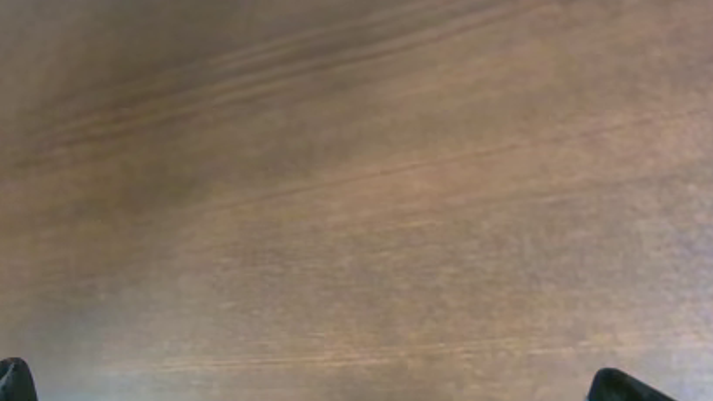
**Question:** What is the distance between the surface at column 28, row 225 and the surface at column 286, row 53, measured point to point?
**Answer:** Around 255mm.

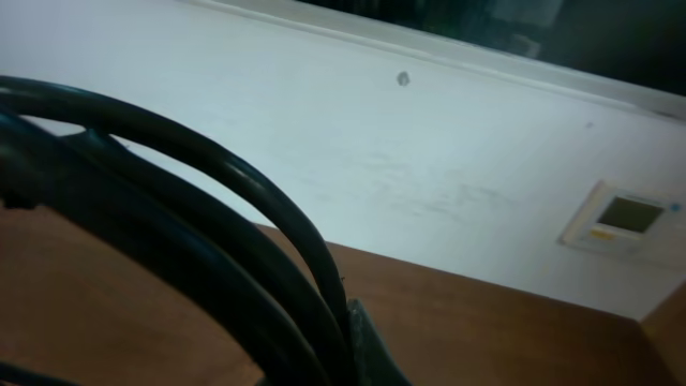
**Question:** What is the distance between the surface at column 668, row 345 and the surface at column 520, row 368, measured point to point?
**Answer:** Around 320mm.

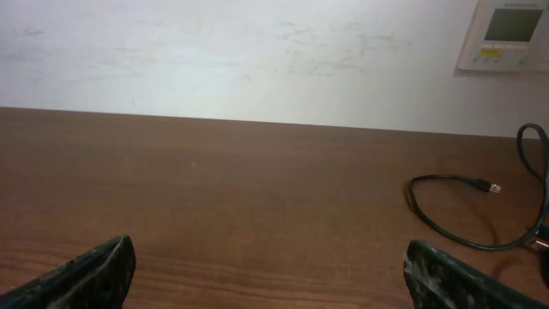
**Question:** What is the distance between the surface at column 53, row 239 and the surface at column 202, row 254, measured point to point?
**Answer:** Around 176mm.

